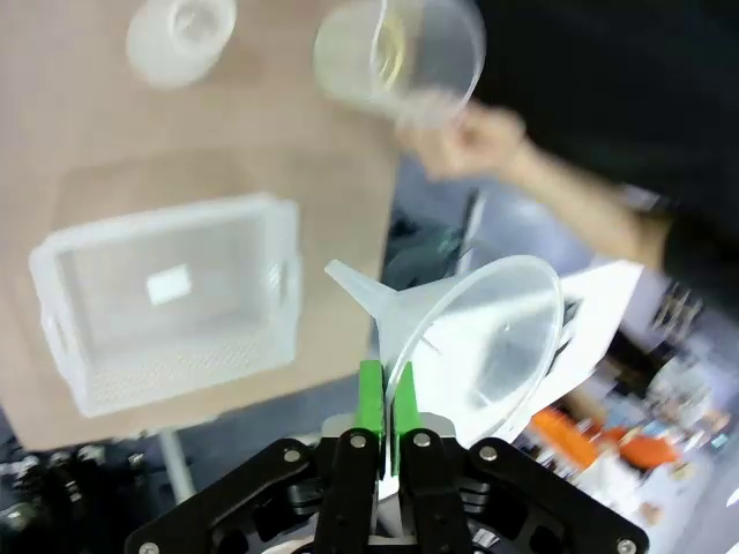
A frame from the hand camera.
**Check: the spot at (x=243, y=423) nearer than 3 m to camera?**
Yes

**Out of the spot at (x=525, y=29) and the spot at (x=304, y=216), which is closer in?**
The spot at (x=525, y=29)

**How far into the scene is the spot at (x=535, y=68), counting from the camera?**
Around 0.41 m

**I need to know: is the spot at (x=377, y=154) over 0.3 m from the camera?**
Yes

**how far is it the spot at (x=112, y=300) to the spot at (x=304, y=216)**
Around 0.27 m

**How far back from the lens is the spot at (x=112, y=300)?**
Around 0.43 m

